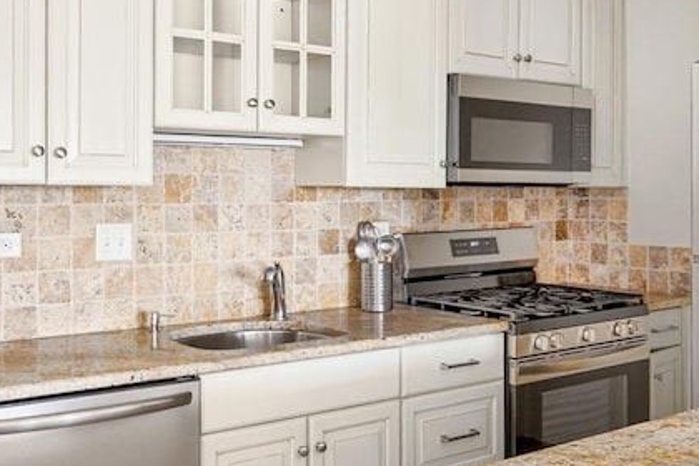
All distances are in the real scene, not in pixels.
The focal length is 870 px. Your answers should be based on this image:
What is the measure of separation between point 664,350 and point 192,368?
7.06 feet

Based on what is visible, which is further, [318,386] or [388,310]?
[388,310]

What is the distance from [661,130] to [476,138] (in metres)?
1.01

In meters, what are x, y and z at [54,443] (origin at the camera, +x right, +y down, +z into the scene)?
(-0.70, 0.49, 2.07)

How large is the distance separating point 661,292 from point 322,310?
1553 millimetres

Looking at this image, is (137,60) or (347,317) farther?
(347,317)

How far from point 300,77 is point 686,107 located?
1805 mm

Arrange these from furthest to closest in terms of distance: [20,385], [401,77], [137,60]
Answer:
[401,77] > [137,60] > [20,385]

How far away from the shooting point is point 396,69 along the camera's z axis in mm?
3085

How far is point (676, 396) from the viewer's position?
365 cm

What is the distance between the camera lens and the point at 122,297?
2.82 metres

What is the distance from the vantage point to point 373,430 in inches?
106

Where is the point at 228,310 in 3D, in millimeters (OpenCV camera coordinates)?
(-422, 270, 3054)

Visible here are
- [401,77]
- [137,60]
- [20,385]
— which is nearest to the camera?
[20,385]

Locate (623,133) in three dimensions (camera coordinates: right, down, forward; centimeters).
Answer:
(124, -45, 390)

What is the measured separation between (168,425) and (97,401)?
0.69 ft

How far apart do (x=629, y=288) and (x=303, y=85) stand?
192 cm

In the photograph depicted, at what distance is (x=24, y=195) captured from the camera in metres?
2.63

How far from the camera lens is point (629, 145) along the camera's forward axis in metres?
3.92

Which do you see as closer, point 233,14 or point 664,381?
point 233,14

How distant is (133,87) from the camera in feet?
8.19

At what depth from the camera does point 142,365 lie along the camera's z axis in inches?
88.3

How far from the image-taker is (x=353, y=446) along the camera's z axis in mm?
2644
